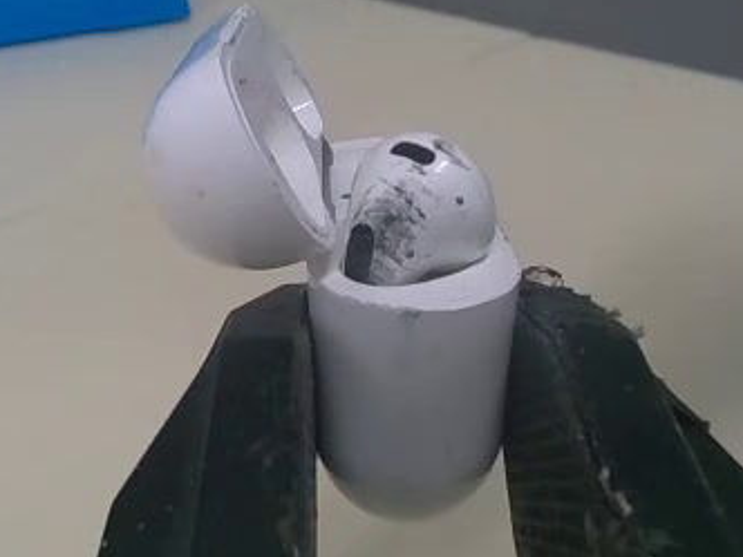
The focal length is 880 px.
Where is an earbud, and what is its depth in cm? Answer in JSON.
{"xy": [419, 222], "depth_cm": 7.9}
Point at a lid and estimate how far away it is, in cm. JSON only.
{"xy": [236, 148], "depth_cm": 7.9}
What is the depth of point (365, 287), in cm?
7.8
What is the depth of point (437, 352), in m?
0.077
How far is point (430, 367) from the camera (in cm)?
7.7
